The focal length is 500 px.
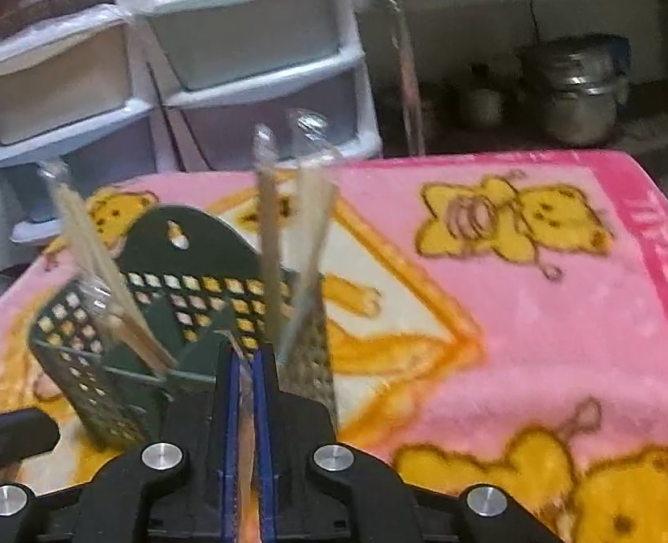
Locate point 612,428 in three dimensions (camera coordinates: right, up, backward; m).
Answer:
(0.186, -0.103, -0.276)

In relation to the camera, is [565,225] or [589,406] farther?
[565,225]

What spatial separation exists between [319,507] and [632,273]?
42.6 centimetres

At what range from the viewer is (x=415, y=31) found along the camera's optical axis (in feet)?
3.588

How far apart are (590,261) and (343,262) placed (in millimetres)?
243

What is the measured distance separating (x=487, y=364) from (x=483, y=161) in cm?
36.3

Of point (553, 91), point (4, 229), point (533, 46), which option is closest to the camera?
point (553, 91)

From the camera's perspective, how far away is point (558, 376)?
1.006 ft

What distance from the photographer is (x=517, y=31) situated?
1.141 m

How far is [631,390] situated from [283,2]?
27.09 inches

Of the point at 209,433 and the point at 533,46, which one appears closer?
the point at 209,433

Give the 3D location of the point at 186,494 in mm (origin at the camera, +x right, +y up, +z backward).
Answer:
(-23, -38, -75)

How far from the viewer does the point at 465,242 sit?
484 mm

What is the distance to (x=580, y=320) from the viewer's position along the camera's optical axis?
1.200ft

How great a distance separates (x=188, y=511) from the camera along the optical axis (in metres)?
0.071

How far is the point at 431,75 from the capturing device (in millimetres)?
1149

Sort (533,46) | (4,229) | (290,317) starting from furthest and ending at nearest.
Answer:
(4,229) → (533,46) → (290,317)

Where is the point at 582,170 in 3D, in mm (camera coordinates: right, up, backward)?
(325, 121, -572)

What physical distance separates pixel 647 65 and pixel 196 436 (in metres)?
1.749

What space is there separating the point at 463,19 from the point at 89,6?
875mm

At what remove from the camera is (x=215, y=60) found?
71.6 cm

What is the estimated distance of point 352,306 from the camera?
431mm

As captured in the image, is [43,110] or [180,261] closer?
[180,261]
